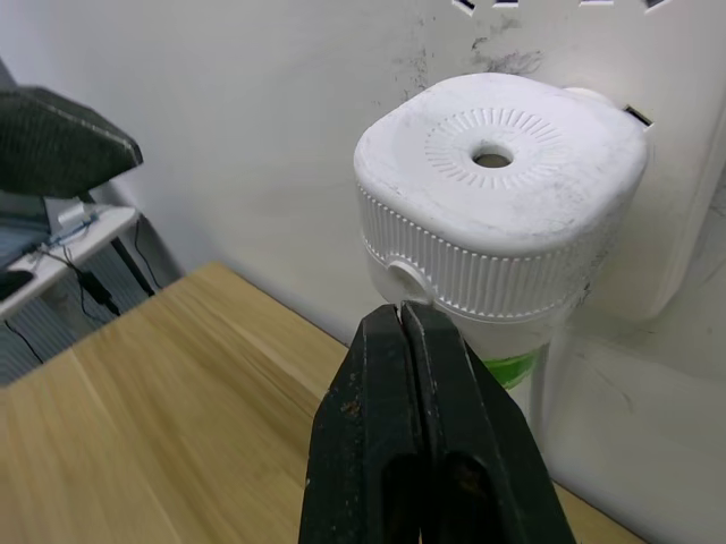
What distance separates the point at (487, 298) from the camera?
Roughly 8.6 centimeters from the viewpoint.
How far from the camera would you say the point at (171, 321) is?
It's roughly 49.8 centimeters from the lens.
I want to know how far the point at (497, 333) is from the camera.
The camera is 9.1 centimeters from the point at (497, 333).
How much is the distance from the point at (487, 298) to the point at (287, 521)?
Around 27.3 centimeters, point to point.
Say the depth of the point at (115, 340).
The depth is 48.8 centimeters.
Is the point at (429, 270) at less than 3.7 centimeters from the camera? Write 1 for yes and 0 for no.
0
